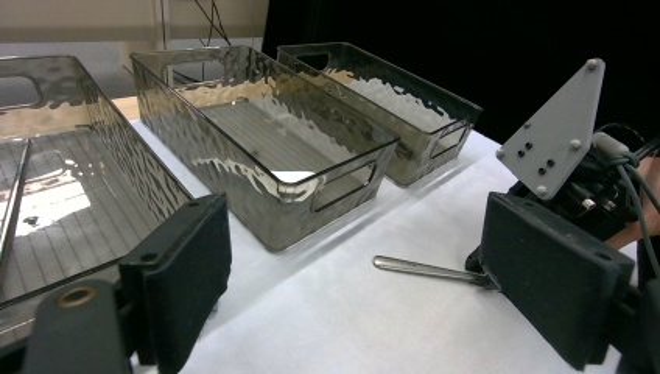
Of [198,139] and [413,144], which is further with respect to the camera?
[413,144]

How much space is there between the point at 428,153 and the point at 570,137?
178mm

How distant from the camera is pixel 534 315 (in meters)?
0.07

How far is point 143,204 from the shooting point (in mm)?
289

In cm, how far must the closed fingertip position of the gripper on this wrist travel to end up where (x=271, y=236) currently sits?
17.4

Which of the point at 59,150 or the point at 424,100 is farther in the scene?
the point at 424,100

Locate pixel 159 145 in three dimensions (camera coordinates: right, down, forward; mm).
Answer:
(-187, -46, 368)

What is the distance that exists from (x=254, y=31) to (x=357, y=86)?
976 millimetres

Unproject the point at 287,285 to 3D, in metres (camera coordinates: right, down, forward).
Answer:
(-0.033, 0.077, 0.264)

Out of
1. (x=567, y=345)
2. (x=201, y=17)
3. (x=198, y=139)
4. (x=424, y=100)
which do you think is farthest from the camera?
(x=201, y=17)

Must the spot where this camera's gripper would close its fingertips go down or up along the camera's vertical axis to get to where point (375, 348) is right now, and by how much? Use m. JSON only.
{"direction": "down", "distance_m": 0.107}

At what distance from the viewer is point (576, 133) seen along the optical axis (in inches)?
8.36

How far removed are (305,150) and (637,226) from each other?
0.32 meters

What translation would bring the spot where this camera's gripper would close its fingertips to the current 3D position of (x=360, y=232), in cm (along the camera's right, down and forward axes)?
(2.0, 3.7, 21.4)

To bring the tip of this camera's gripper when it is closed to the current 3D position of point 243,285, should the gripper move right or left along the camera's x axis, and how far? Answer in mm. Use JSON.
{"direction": "left", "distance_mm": 75}

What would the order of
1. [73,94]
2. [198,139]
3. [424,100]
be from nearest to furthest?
[198,139], [73,94], [424,100]

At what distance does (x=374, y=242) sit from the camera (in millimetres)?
322

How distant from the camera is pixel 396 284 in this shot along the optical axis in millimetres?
288

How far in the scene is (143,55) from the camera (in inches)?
14.38

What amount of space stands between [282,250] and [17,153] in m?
0.26

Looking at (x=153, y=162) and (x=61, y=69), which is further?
(x=61, y=69)

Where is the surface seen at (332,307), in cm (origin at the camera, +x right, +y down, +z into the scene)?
(0.2, 9.2, 25.7)

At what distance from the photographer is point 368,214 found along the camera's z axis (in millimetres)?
353

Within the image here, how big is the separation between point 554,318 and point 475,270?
0.26 meters

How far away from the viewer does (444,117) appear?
49.3 cm

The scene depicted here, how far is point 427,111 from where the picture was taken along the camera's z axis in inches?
20.02

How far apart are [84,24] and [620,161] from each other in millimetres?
1275
